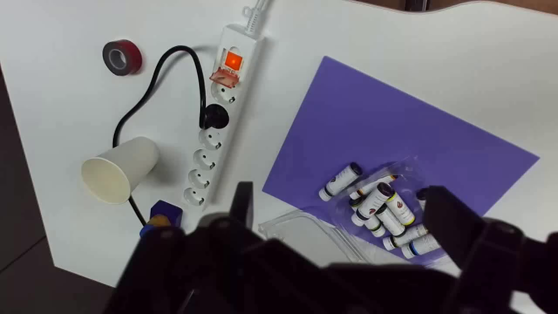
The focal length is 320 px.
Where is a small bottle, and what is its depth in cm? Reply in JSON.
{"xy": [351, 172], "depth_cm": 48.8}
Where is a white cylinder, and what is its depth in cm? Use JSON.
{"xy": [115, 170], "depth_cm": 52.2}
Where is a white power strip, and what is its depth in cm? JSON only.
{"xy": [241, 42], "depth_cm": 42.1}
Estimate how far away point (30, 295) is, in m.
1.115
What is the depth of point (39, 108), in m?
0.611
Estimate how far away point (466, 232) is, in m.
0.127
